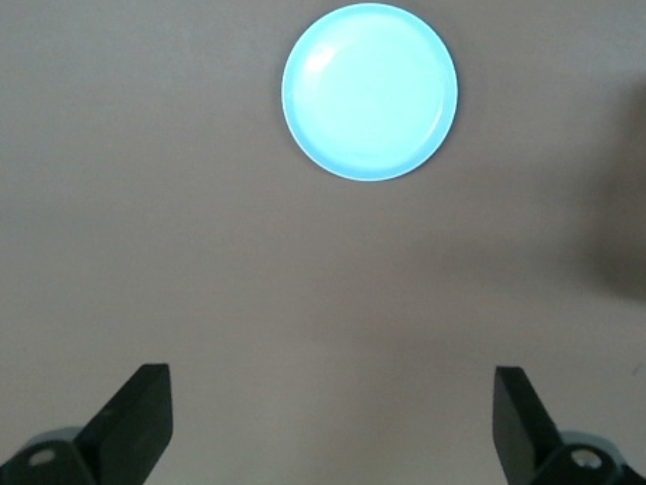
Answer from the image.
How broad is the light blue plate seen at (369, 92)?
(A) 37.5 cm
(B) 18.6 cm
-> B
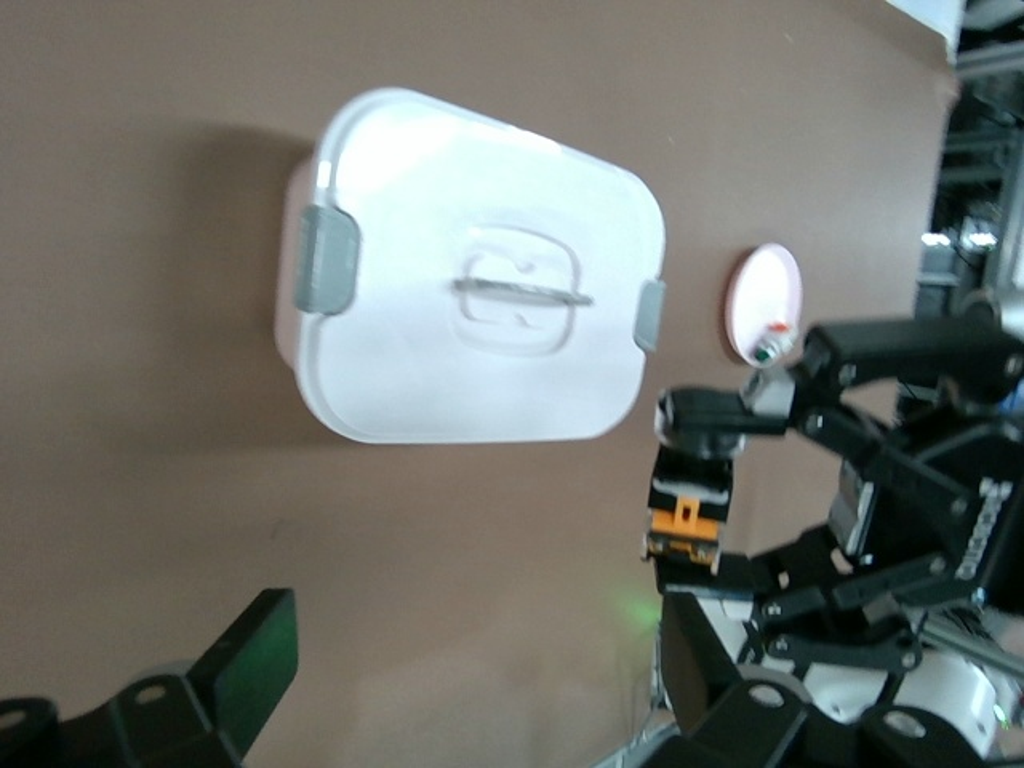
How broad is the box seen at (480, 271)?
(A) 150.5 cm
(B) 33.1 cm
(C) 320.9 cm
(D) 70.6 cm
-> B
